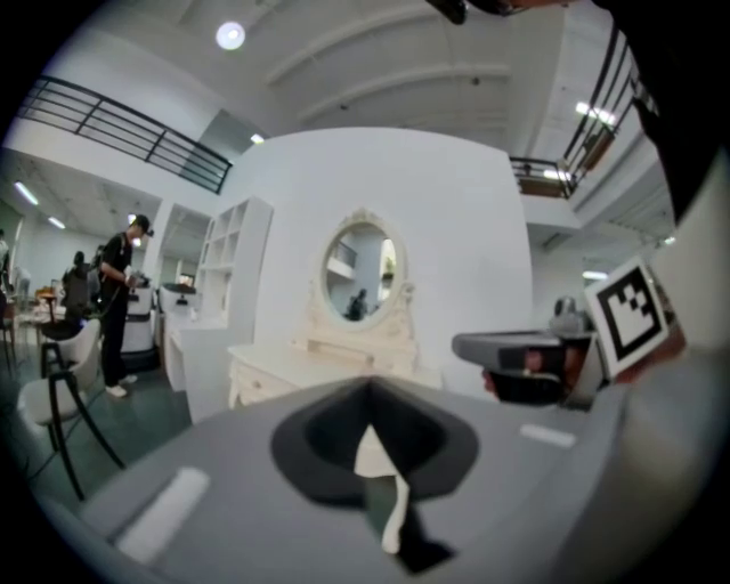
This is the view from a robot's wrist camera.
Can you see the table? Answer in JSON.

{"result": true}

From this vantage point, how far off is the surface at column 446, row 243 (mm)? Roughly is fine. Answer in JSON.

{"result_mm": 796}

